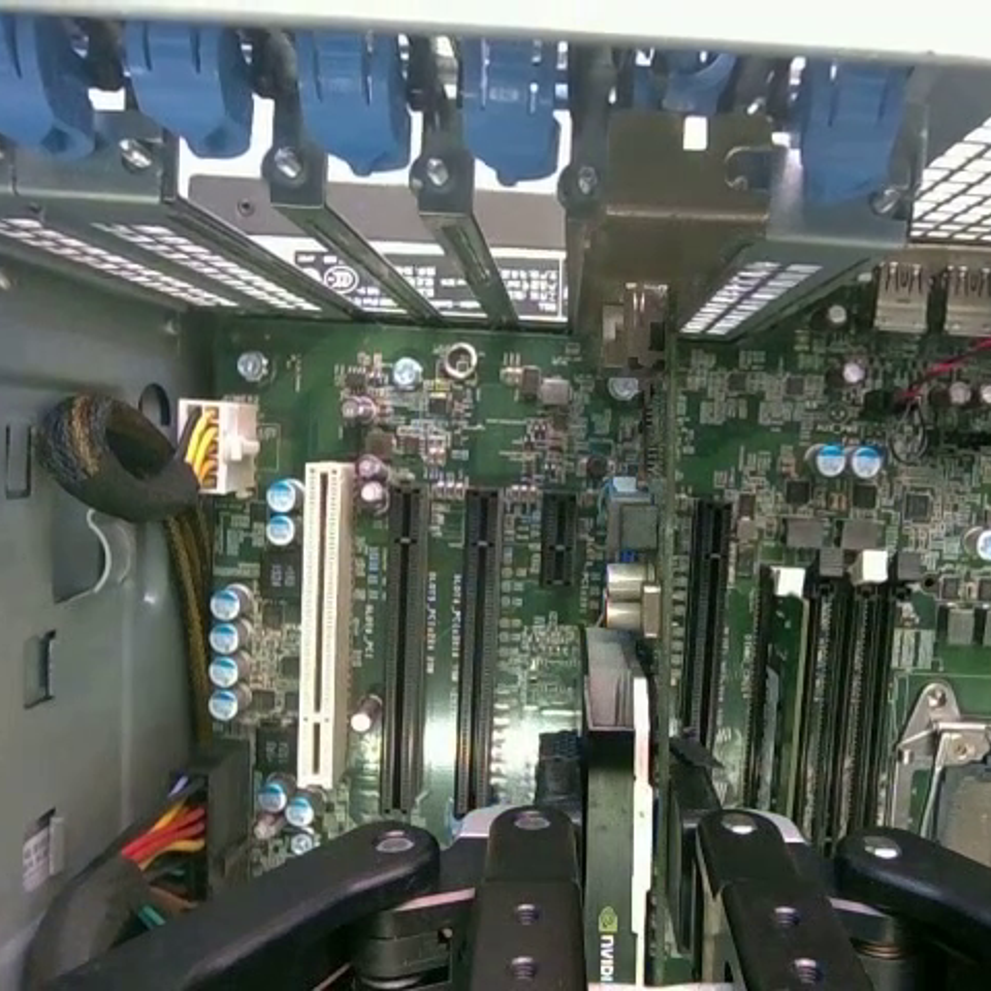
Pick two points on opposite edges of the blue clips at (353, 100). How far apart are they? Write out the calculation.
Physical size ≈ 1.2 cm
Endpoints: (303, 108), (403, 94)
Size in the image = √((403 - 303)² + (108 - 94)²) = 101 px
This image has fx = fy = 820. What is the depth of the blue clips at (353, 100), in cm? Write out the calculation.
Distance = focal length · physical size / size in the image = 820 · 1.2 / 101 = 9.7 cm
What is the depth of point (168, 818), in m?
0.20
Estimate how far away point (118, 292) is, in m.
0.18
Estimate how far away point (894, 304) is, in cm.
20.4
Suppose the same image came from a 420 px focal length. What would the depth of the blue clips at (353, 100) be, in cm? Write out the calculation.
Distance = focal length · physical size / size in the image = 420 · 1.2 / 101 = 5.0 cm
